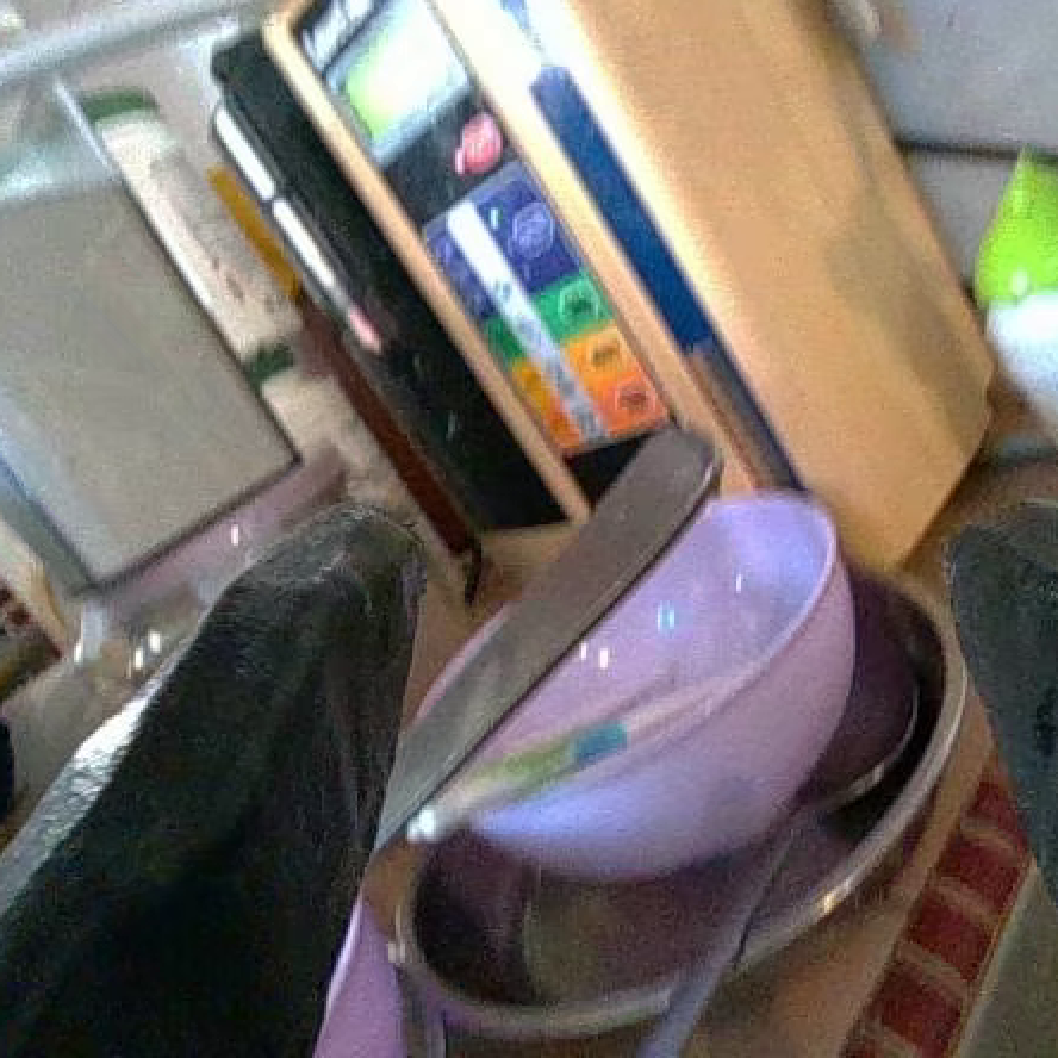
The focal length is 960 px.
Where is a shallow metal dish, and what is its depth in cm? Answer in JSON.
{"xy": [525, 951], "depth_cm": 27.2}
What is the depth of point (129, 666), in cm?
40.0
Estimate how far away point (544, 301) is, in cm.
34.4
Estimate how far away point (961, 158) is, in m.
0.390
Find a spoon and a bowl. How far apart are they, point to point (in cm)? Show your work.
Spoon: pixel (863, 749), depth ≈ 26.0 cm
Bowl: pixel (737, 630), depth ≈ 30.2 cm
Difference in the image plane ≈ 3.9 cm
Depth difference = 30.2 − 26.0 = 4.2 cm
Total distance = √(difference in the image plane² + depth difference²) = √(3.9² + 4.2²) = 5.7 cm
